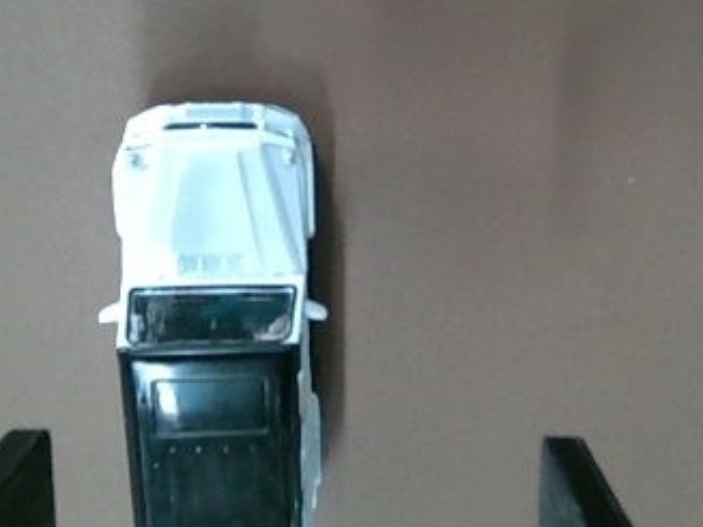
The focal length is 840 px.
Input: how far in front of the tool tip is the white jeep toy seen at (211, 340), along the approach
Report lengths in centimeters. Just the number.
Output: 3.3
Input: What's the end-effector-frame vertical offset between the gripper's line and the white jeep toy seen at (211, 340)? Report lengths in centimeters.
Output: 1.1 up
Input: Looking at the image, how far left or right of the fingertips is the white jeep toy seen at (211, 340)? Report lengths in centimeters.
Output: 2.3 left
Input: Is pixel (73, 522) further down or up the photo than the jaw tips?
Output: down
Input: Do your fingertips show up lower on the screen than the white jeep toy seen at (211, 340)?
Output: yes
